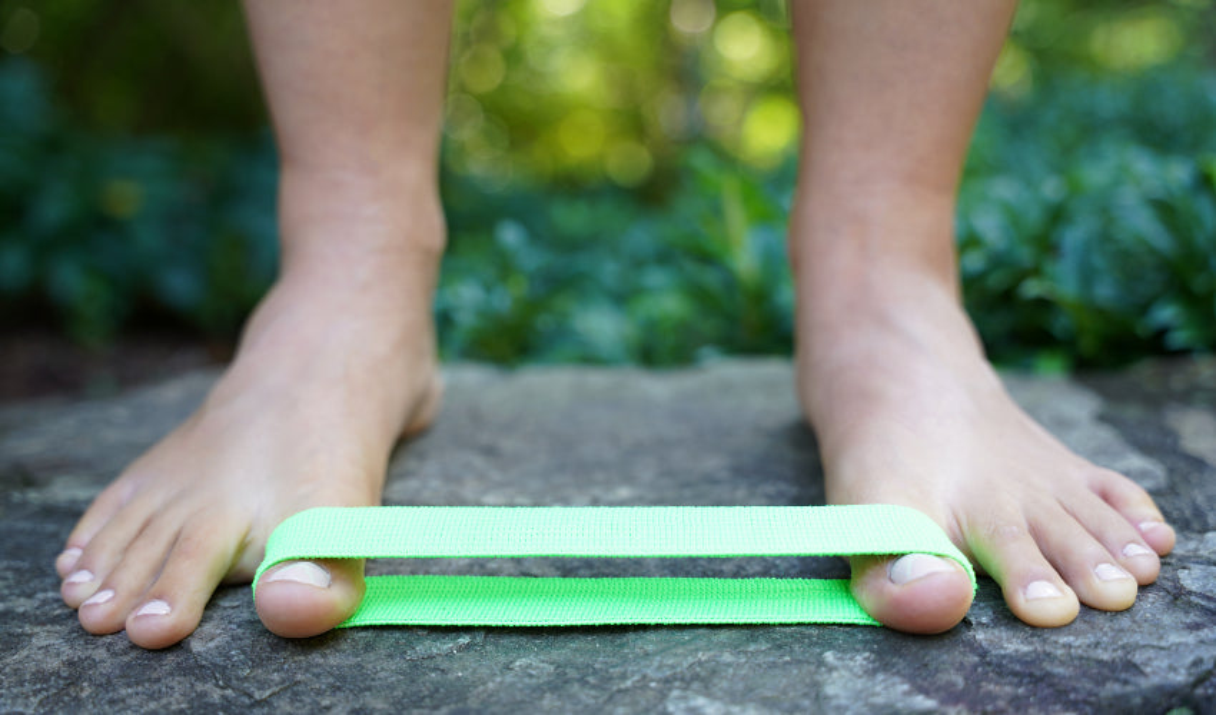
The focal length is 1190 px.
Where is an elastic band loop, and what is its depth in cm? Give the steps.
Position in the image: (602, 545)
Edges: (259, 568), (969, 562)
Apparent size = √((969 - 259)² + (568 - 562)²) = 710 px
True size ≈ 15.5 cm
Distance = focal length × true size / apparent size = 1190 × 15.5 / 710 = 26.0 cm
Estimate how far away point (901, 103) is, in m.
0.311
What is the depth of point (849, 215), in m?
0.328
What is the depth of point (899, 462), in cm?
28.7
